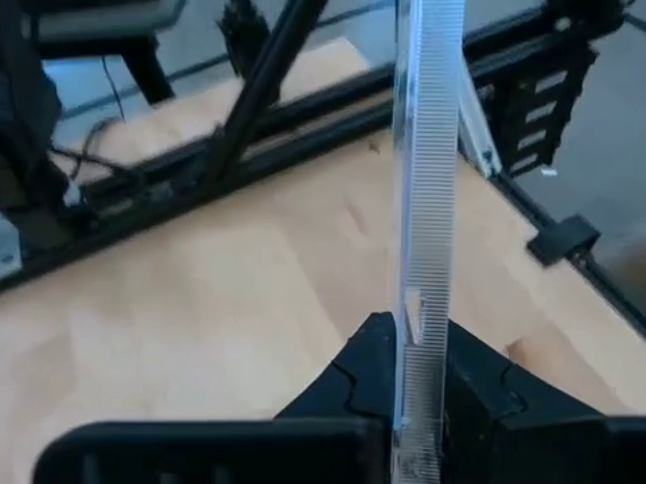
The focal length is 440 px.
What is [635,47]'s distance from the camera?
1733 millimetres

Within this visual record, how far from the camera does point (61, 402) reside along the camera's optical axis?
32.8cm

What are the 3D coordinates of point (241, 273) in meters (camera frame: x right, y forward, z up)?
(-0.067, 0.368, -0.026)

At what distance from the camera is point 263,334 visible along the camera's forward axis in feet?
1.093

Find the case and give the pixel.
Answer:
(425, 202)

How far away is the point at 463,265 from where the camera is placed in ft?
1.112

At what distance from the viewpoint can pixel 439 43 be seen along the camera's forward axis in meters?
0.069

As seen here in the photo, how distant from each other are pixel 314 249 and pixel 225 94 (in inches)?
9.78

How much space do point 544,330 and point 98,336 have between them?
338 mm

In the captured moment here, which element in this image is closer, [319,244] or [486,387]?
[486,387]

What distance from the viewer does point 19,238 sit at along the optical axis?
0.395m

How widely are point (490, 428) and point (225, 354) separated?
0.959 ft

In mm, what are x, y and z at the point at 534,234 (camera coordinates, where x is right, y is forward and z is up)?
(175, 345, 6)

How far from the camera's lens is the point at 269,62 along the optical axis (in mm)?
344

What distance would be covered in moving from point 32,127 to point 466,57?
40.6 cm

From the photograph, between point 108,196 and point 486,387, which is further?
point 108,196

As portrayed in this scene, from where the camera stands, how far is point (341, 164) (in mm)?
423

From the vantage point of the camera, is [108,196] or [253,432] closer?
[253,432]
